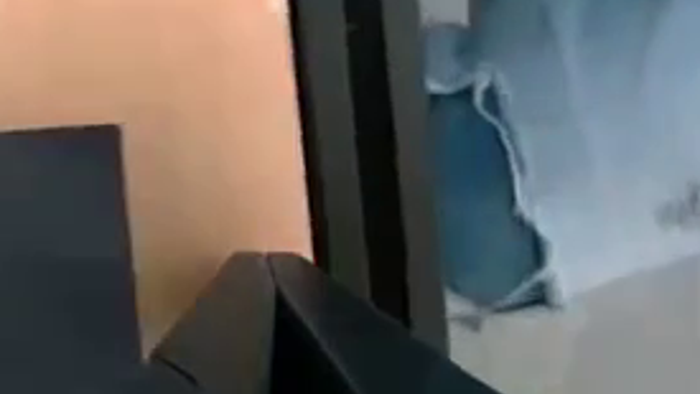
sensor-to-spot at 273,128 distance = 10.8 centimeters
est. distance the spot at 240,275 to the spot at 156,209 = 1.5 centimeters
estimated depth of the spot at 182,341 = 7.7 centimeters
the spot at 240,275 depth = 9.6 centimeters
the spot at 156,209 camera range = 10.2 centimeters
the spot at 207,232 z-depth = 10.5 centimeters
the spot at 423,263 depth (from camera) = 12.2 centimeters
